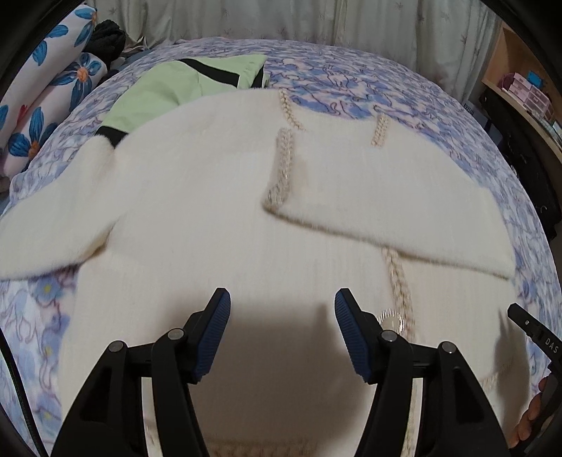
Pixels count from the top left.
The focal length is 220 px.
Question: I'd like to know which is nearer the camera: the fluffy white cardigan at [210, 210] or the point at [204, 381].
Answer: point at [204, 381]

